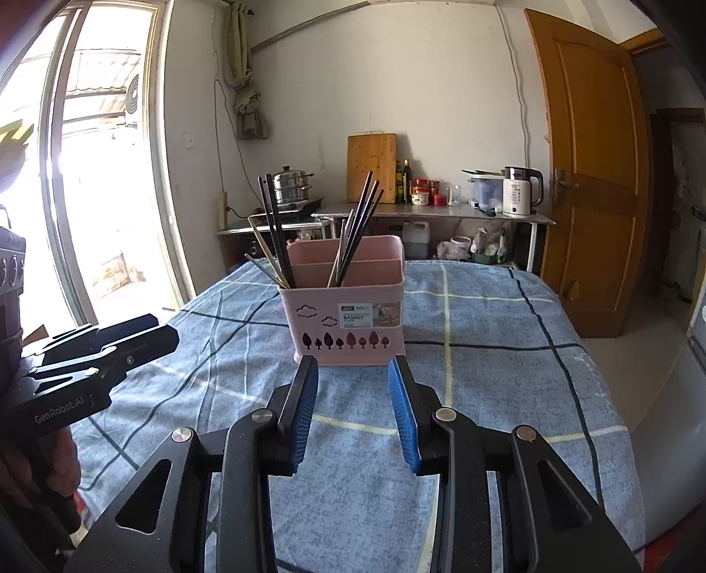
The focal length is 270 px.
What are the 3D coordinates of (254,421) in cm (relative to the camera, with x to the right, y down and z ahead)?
(-3.0, 3.9, 7.4)

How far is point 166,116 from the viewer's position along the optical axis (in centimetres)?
93.5

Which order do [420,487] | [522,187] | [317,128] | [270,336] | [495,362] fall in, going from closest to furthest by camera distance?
[420,487] < [495,362] < [270,336] < [522,187] < [317,128]

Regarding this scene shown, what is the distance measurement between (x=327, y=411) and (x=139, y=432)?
0.791ft

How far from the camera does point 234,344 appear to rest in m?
0.39

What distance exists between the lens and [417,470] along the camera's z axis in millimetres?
66

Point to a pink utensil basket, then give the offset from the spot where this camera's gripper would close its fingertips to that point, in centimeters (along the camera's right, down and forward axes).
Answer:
(349, 318), offset (-0.3, -1.1, 18.2)

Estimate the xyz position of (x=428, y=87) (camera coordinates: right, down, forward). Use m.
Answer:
(0.459, -1.245, 1.218)

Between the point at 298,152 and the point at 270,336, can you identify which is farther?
the point at 298,152

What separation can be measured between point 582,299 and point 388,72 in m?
1.79

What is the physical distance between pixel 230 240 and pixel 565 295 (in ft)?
6.67

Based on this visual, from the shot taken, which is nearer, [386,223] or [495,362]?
[495,362]

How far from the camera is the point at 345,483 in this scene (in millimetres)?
192

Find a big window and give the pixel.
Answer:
(88, 176)

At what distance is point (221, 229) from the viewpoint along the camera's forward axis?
1.47m

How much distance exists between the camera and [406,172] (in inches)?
57.39

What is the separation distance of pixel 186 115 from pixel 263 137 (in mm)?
621

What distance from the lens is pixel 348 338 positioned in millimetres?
327

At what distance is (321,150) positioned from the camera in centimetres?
158.1
